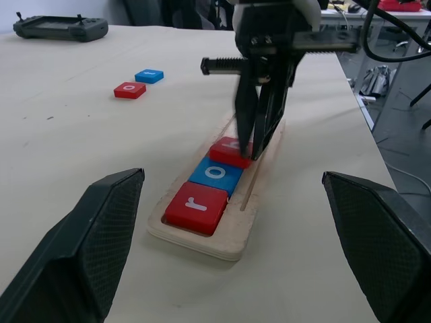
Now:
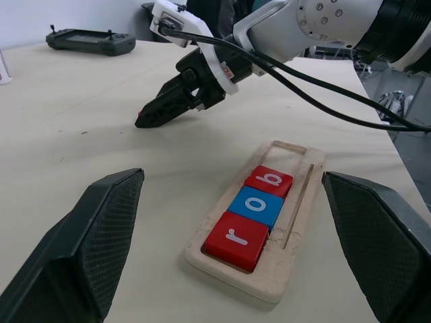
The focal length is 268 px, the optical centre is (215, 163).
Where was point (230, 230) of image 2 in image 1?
[190, 198]
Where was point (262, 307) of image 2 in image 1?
[220, 267]
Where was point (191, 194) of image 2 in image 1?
[157, 168]
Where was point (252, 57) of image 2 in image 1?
moved
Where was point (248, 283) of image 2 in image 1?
[208, 245]
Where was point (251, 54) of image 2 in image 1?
moved
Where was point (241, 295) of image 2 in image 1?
[200, 257]
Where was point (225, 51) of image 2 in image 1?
moved
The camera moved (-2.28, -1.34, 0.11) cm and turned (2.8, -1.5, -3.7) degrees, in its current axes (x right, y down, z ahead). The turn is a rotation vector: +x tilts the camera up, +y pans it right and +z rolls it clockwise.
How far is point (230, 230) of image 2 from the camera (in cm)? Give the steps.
In image 1: (190, 198)
Lens distortion: small
With the camera's turn undone = (190, 198) rotated by (-2.8, 1.5, 3.7) degrees = (194, 210)
Shift in x = 194 - 230 = -36 px
Pixels from centre = 194 - 215 = -21 px
Depth = (focal length × move right - pixels from centre × move ahead) / shift = (268 × (-2.28) - (-21) × 0.11) / (-36) = (-611.04 - (-2.31)) / (-36) = -608.73 / (-36) = 16.9 cm
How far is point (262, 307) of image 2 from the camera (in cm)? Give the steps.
In image 1: (220, 267)
Lens distortion: small
With the camera's turn undone = (220, 267) rotated by (-2.8, 1.5, 3.7) degrees = (220, 283)
Shift in x = 220 - 262 = -42 px
Pixels from centre = 220 - 215 = 5 px
Depth = (focal length × move right - pixels from centre × move ahead) / shift = (268 × (-2.28) - 5 × 0.11) / (-42) = (-611.04 - 0.55) / (-42) = -611.59 / (-42) = 14.6 cm
